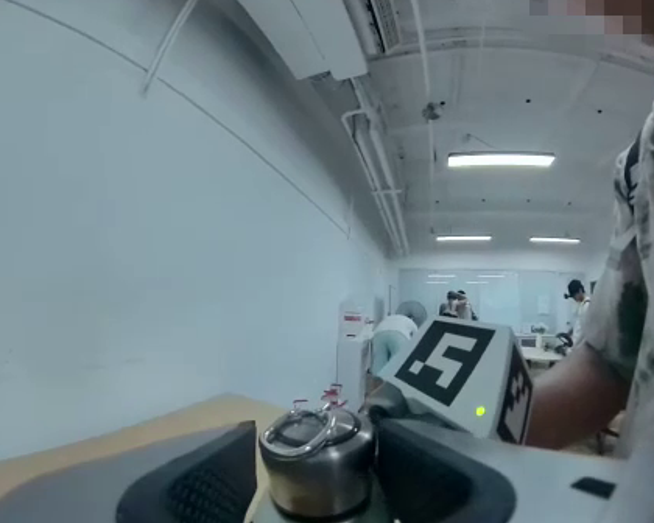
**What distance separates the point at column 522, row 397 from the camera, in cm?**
10.5 cm.

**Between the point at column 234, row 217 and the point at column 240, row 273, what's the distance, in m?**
0.307 m.

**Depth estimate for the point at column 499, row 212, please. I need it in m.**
4.792 m.

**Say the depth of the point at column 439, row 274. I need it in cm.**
538.8 cm.

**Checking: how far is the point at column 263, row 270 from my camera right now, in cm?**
143.9 cm.

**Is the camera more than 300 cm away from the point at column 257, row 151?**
No.

